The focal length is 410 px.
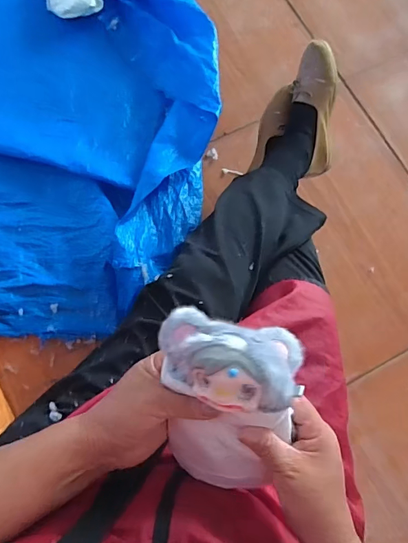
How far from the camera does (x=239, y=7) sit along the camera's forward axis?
1018 mm

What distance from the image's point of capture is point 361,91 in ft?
3.079

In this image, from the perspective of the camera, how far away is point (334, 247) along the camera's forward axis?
2.894ft

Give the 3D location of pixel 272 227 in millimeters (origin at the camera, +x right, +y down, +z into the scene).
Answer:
(112, -71, 667)

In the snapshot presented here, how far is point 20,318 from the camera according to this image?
79.8 cm

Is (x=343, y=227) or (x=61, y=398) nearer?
(x=61, y=398)

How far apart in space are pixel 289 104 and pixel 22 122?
0.592 metres

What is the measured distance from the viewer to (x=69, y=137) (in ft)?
2.933

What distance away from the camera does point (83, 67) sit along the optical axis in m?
0.960

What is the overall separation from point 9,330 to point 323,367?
1.984 ft

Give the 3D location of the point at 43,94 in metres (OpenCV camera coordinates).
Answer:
(-0.374, -0.413, 0.938)

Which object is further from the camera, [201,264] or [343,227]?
[343,227]

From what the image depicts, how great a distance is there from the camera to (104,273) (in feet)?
2.657

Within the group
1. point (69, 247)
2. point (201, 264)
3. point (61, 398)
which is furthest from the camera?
point (69, 247)

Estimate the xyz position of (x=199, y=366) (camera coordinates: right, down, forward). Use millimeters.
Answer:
(-4, 76, 326)

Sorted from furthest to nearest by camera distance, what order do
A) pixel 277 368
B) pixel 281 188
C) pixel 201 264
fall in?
pixel 281 188 → pixel 201 264 → pixel 277 368

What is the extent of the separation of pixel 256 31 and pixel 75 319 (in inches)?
31.90

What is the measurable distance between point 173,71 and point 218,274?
0.546 meters

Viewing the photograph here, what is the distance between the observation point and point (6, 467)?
0.309 m

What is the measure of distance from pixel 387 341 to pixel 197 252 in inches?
19.63

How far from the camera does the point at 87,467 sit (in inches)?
13.34

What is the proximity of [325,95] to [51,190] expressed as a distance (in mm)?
578
